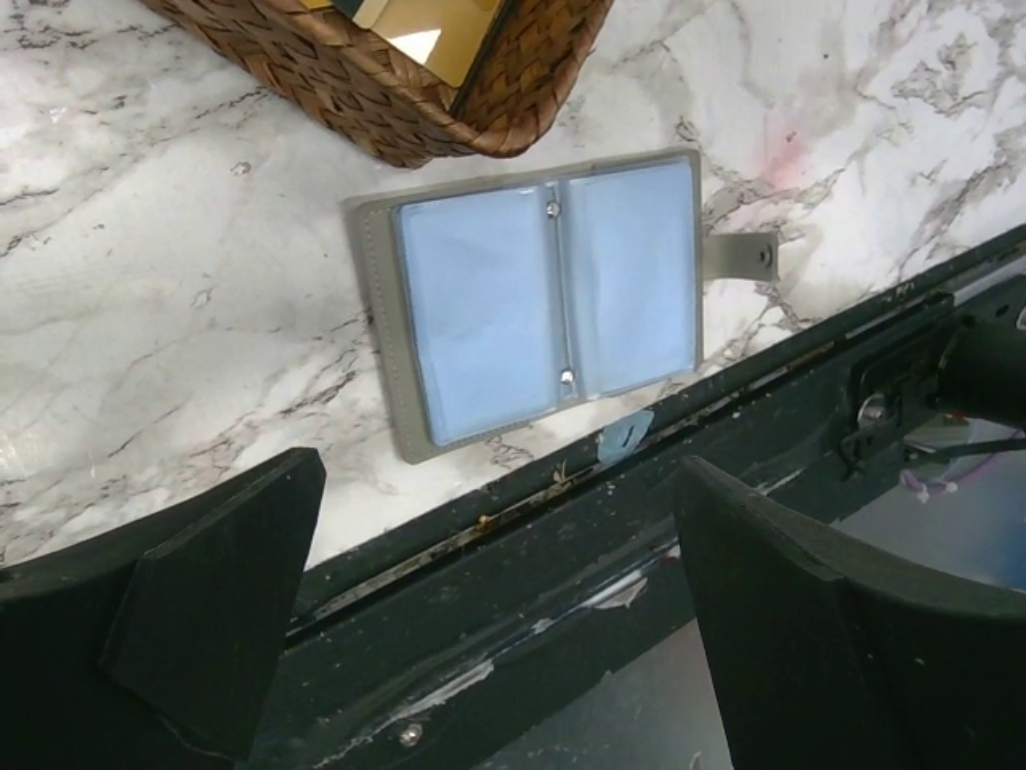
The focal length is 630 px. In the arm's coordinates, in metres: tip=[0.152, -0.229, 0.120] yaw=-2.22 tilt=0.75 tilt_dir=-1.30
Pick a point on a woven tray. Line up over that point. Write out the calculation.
Woven tray: pixel (372, 95)
Spot straight below the gripper: (360, 369)
Error right in the picture ≈ -0.010 m
Error up in the picture ≈ 0.086 m
Picture right, in the arm's axes = (cos(yaw), sin(yaw)) = (cos(-2.22), sin(-2.22)) = (-0.605, -0.797)
Picture up, in the arm's axes = (-sin(yaw), cos(yaw)) = (0.797, -0.605)
Move = error right × picture right + error up × picture up = -0.010 × (-0.605, -0.797) + 0.086 × (0.797, -0.605) = (0.075, -0.044) m
New position = tip + move = (0.152, -0.229) + (0.075, -0.044) = (0.227, -0.273) m
Distance to move = √(0.075² + (-0.044)²) = 0.087 m
Already lined up (within 0.02 m)? 0.087 ≥ 0.02, so no
